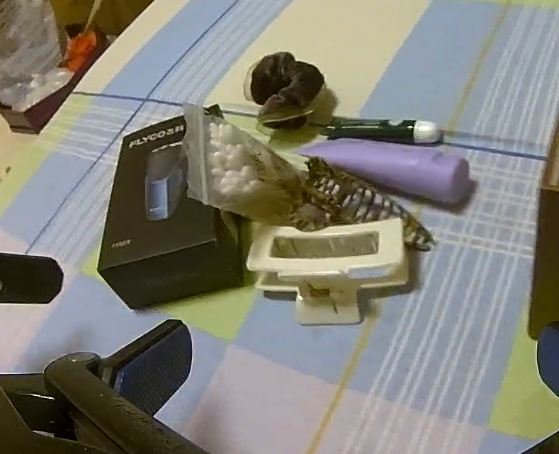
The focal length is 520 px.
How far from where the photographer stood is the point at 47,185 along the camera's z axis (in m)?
0.460

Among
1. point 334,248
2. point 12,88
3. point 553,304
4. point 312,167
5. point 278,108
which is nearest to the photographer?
point 553,304

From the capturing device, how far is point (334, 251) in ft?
0.948

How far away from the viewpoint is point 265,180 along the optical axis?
0.295 meters

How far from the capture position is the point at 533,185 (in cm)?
29.3

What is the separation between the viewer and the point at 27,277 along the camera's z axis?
19.1cm

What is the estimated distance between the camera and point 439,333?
0.260 m

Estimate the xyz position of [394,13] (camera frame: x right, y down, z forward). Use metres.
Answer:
(0.099, -0.191, 0.440)

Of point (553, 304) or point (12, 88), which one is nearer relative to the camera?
point (553, 304)

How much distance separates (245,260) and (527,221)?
169 mm

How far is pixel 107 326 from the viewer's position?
1.100ft

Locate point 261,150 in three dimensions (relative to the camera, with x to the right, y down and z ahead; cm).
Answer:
(-1.1, -4.4, 30.5)

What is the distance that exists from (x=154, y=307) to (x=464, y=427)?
0.200 meters

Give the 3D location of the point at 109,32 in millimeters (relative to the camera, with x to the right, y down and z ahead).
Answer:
(-438, -472, 1220)

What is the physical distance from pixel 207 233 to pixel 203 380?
0.270 ft

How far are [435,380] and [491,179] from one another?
5.22 inches

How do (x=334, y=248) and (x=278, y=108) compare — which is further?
(x=278, y=108)

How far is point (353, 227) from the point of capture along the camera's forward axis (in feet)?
0.938

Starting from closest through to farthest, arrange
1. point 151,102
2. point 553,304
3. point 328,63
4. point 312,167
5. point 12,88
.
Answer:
point 553,304 → point 312,167 → point 328,63 → point 151,102 → point 12,88

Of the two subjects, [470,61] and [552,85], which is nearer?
[552,85]

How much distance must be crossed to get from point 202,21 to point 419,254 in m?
0.381

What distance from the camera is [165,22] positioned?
1.871ft

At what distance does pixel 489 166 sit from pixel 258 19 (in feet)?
0.989
